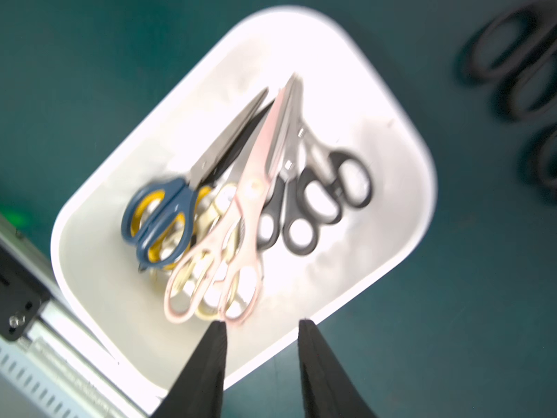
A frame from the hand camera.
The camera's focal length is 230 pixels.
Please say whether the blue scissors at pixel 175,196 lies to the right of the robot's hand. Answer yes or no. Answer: No.
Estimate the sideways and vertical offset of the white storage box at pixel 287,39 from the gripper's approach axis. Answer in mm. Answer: Right 21 mm / up 112 mm.
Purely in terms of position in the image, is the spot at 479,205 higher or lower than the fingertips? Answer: Higher.
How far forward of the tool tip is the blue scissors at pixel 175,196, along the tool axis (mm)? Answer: 117 mm.
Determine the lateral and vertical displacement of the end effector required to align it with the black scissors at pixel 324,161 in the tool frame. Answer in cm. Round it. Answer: Right 6 cm / up 3 cm.
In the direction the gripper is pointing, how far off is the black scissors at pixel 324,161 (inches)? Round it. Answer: 5 in.
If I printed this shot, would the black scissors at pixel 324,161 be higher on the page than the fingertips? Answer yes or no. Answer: Yes.
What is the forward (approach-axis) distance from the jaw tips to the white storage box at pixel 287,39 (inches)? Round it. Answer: 5 in.
